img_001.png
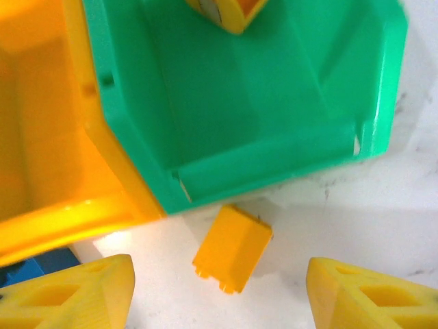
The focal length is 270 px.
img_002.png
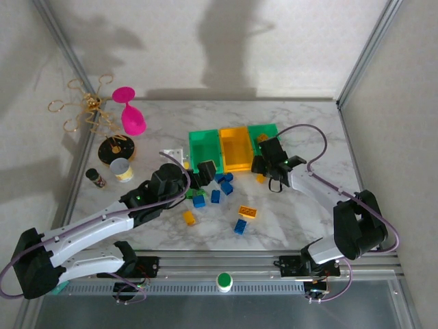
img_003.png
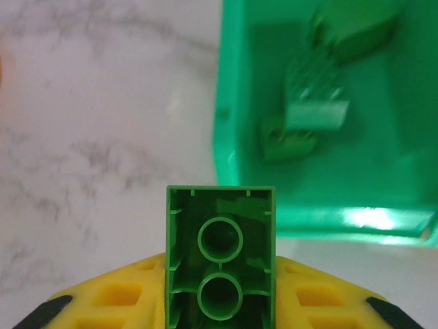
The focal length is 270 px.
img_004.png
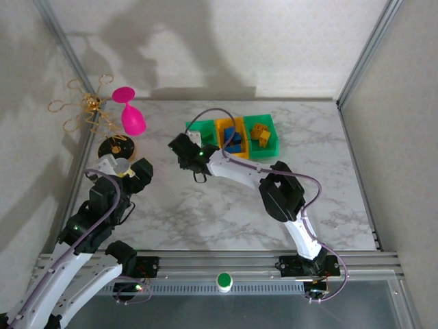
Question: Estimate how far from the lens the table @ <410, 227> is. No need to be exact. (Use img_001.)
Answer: 162 mm

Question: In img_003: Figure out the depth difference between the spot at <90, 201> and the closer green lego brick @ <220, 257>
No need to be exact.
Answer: 132 mm

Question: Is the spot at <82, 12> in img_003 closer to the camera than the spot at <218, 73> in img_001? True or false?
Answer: False

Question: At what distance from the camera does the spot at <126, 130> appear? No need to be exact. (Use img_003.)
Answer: 217 mm

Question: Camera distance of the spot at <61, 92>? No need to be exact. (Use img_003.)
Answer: 235 mm

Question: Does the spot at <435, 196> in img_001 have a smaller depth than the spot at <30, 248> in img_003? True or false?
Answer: True

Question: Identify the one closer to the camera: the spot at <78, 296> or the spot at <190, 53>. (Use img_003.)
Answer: The spot at <78, 296>

